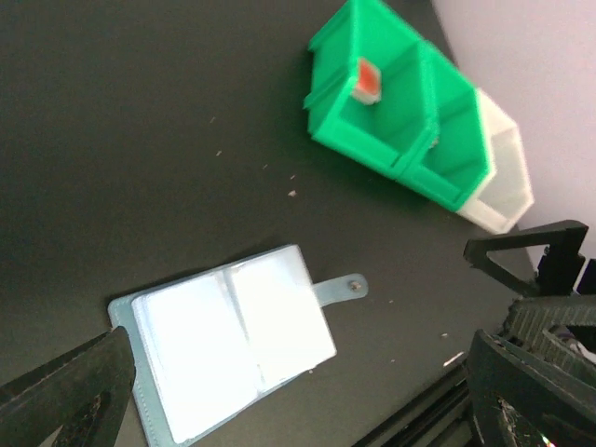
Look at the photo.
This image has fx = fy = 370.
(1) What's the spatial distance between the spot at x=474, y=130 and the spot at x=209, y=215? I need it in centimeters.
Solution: 37.8 cm
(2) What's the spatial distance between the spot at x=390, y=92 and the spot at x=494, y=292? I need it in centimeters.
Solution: 32.7 cm
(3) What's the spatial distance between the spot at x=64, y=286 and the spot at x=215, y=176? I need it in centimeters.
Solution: 13.6 cm
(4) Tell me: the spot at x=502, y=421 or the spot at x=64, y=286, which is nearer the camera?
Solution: the spot at x=502, y=421
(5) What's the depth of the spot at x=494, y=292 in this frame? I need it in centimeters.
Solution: 53.7 cm
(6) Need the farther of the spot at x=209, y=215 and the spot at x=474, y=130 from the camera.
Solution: the spot at x=474, y=130
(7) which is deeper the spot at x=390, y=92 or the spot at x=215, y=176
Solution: the spot at x=390, y=92
